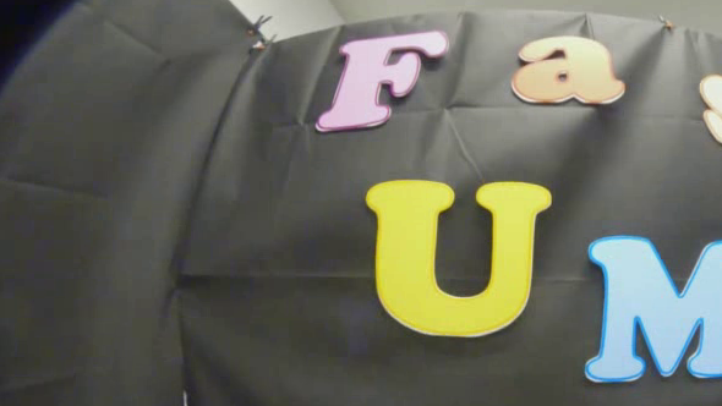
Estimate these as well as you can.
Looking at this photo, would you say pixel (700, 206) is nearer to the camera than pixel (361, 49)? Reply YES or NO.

YES

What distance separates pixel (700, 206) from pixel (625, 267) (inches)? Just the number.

8.3

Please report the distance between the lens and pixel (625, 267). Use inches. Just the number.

21.3

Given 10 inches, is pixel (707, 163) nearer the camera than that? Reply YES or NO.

NO

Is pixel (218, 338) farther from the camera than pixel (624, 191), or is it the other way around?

pixel (218, 338)

